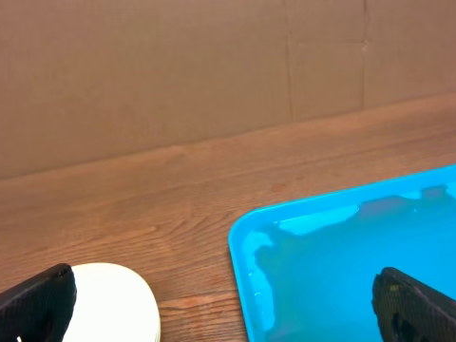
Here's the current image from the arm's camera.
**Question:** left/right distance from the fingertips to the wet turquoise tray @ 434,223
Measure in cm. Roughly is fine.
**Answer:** 22 cm right.

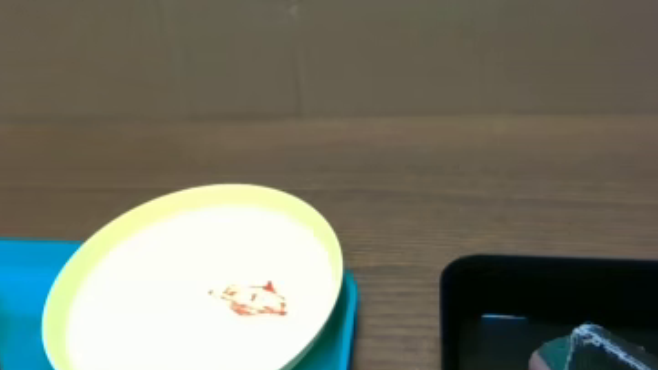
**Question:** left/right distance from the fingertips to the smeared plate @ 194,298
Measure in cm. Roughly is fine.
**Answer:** 6 cm left.

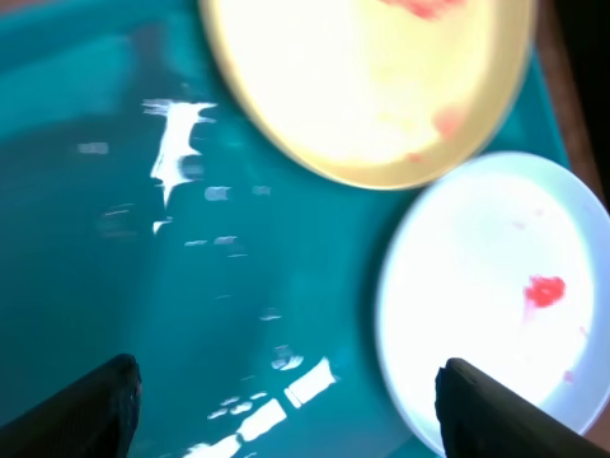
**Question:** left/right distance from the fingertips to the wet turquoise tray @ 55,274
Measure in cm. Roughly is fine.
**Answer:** 10 cm left.

